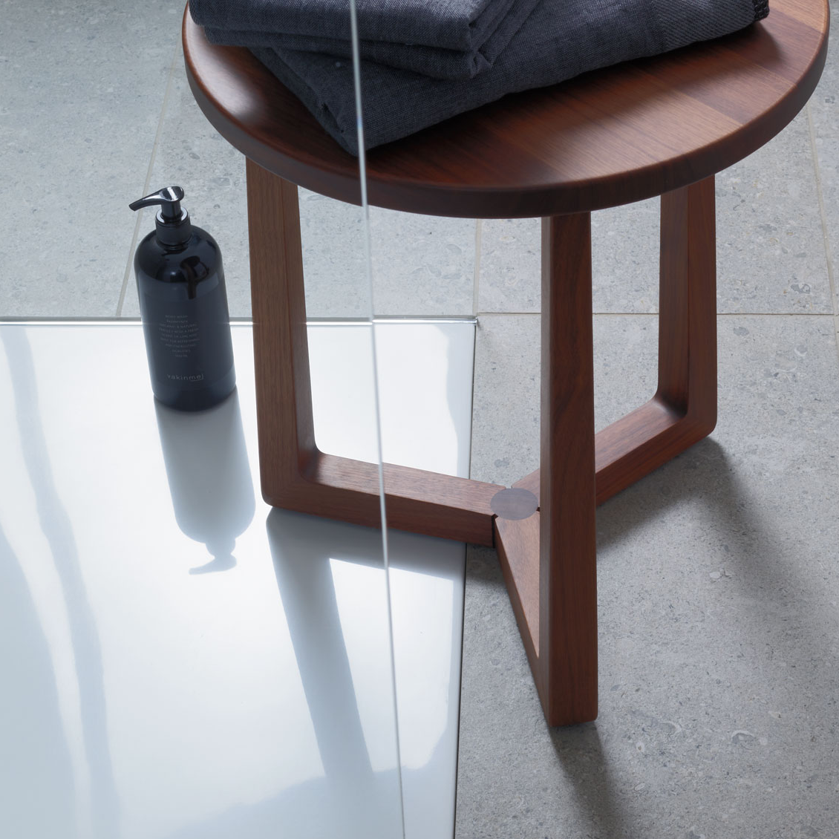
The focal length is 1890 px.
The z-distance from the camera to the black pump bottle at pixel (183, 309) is 1.50 meters.
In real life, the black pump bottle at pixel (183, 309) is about 0.18 meters long.
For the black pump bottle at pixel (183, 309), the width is 0.07 meters.
